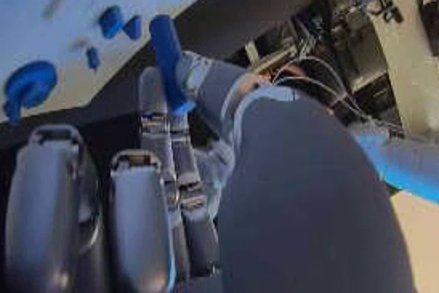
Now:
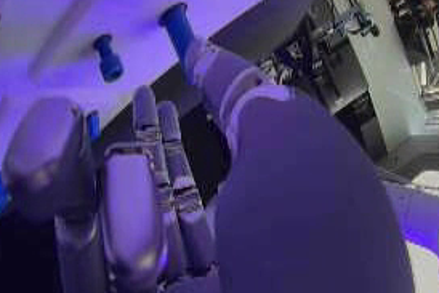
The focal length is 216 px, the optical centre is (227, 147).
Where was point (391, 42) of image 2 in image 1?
[414, 30]
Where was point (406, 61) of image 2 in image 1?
[429, 51]
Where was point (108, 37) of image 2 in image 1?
out of view
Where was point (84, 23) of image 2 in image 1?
out of view
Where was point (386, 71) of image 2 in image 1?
[408, 59]
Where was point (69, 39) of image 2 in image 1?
out of view
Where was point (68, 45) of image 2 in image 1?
out of view
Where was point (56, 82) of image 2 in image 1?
out of view
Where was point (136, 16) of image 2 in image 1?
out of view
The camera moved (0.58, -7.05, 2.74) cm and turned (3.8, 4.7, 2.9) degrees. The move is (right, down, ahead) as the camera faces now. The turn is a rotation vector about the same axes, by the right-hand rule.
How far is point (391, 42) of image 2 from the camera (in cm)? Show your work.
In image 1: (414, 30)
Lens distortion: too large to triangulate
Estimated depth: about 222.7 cm
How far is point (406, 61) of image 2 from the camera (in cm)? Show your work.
In image 1: (429, 51)
Lens distortion: too large to triangulate
Estimated depth: about 224.3 cm
